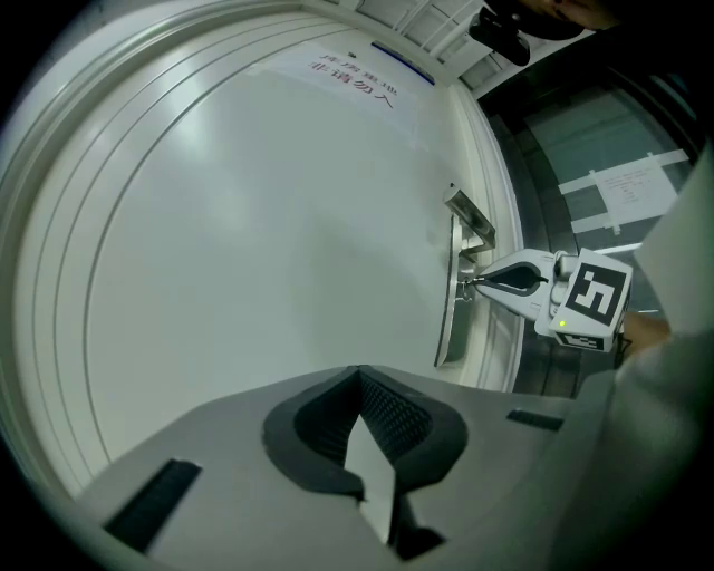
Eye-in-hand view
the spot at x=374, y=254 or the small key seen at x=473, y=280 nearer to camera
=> spot at x=374, y=254
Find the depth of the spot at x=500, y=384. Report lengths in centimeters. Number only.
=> 23.4
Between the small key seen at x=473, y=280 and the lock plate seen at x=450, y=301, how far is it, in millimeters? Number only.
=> 50
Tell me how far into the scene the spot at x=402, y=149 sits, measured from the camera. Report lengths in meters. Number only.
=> 0.229
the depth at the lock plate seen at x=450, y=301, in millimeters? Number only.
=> 237
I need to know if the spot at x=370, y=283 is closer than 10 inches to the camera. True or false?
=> True.
